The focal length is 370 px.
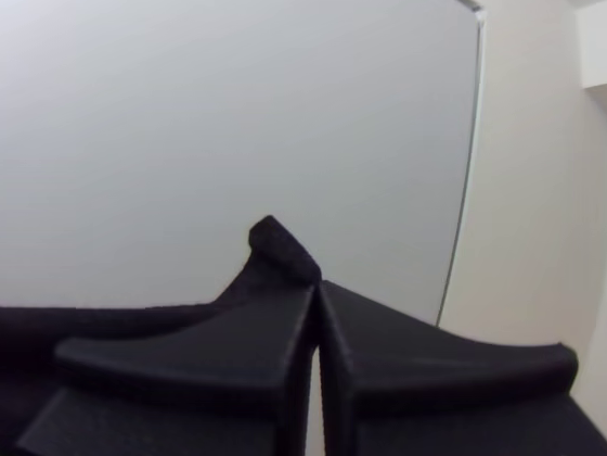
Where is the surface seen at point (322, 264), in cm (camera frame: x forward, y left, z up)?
(66.9, -3.4, -6.6)

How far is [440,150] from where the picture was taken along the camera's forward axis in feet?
2.490

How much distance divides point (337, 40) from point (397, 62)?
0.142m

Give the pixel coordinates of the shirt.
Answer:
(69, 324)

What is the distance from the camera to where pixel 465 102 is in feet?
2.565

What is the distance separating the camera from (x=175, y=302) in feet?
1.872

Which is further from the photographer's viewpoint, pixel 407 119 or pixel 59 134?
pixel 407 119

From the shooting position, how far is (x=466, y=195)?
2.616 ft

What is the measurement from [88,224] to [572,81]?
1.445 meters

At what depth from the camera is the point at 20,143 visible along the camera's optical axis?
1.474 feet

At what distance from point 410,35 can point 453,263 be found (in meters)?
0.520

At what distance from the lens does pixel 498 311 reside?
2.885ft

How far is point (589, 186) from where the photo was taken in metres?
1.049

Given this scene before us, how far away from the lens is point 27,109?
17.63 inches

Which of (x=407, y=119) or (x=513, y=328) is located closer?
(x=407, y=119)

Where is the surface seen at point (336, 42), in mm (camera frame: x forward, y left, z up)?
(645, -61, 350)

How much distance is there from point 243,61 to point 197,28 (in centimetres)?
10.0

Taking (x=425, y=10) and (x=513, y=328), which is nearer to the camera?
(x=425, y=10)
